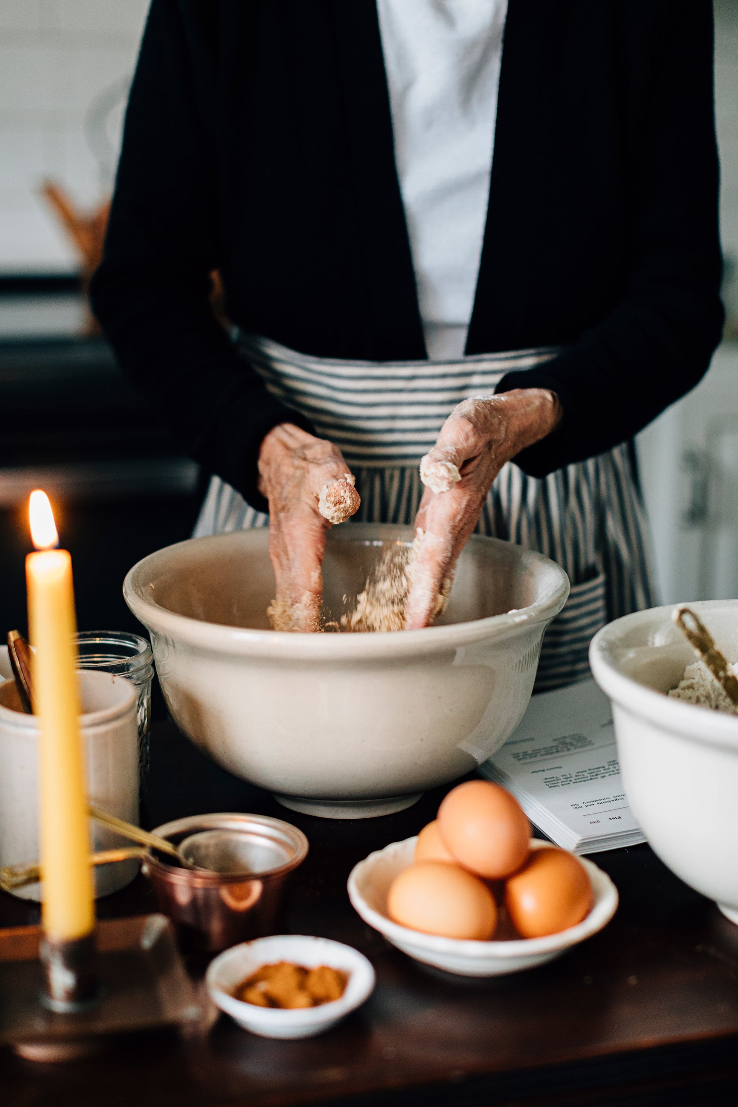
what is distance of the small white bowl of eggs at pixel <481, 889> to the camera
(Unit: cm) It's about 80 centimeters away.
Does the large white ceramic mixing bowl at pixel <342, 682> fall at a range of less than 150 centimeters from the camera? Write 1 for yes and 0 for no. 1
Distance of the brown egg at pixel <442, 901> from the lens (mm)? Looks like 786 millimeters.
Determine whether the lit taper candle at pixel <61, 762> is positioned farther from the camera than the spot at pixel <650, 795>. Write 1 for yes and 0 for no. 0
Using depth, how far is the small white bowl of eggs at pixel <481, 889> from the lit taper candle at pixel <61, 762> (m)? Straight line: 0.24 meters.
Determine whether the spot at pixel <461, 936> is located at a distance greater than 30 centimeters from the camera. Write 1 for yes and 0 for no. 1
